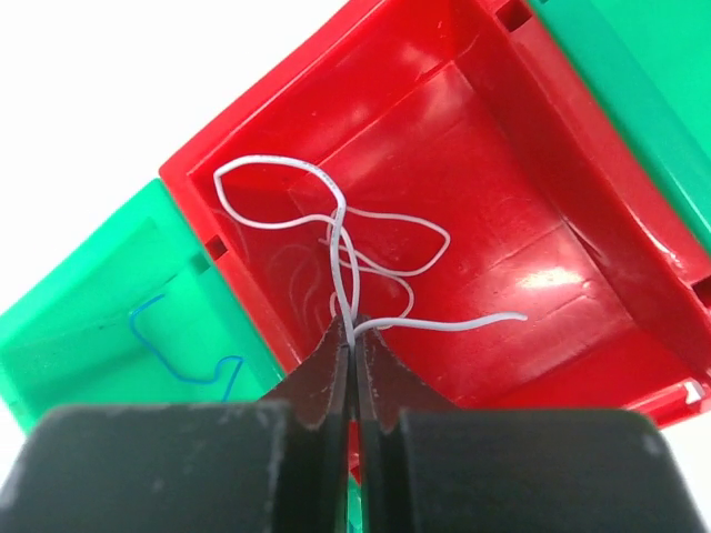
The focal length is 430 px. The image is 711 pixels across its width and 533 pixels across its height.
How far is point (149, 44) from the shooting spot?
23.1cm

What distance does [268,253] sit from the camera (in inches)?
6.47

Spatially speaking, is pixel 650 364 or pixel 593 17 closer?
pixel 593 17

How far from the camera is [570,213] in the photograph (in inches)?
6.72

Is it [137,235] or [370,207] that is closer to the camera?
[137,235]

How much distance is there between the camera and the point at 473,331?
7.72 inches

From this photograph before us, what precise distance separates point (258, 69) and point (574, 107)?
15.6 cm

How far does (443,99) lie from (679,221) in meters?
0.106

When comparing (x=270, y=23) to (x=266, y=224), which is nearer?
(x=266, y=224)

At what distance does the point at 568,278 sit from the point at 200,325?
7.33 inches

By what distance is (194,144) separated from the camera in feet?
0.491

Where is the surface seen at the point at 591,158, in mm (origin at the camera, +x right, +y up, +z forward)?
(67, 33, 123)

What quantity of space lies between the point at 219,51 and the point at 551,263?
7.58 inches

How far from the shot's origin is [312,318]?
6.52 inches

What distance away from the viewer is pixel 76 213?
0.258 meters

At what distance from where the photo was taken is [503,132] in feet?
0.598

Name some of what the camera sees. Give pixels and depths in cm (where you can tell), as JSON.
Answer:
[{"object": "red bin", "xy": [489, 156], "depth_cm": 18.7}, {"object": "white cable", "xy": [338, 253]}]

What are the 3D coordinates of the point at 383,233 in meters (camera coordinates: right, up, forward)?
(0.013, 0.018, 0.203)
